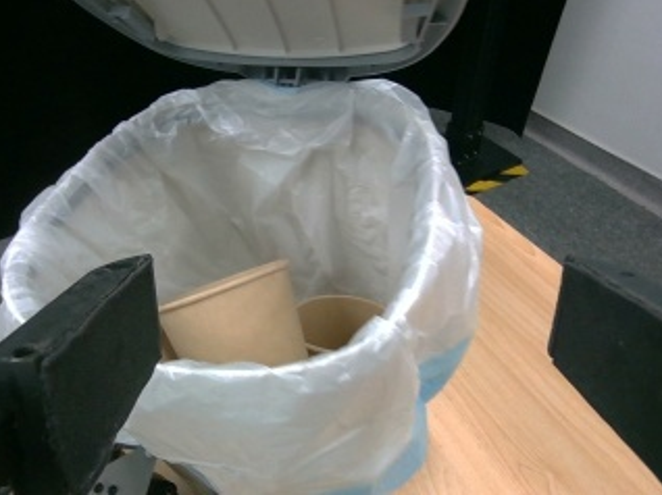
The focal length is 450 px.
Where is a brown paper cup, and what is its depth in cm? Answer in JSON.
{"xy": [232, 323], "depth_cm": 20.3}
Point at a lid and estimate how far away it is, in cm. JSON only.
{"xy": [288, 40], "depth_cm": 25.8}
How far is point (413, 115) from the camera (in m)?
0.25
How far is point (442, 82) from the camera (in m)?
1.53
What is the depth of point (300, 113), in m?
0.28
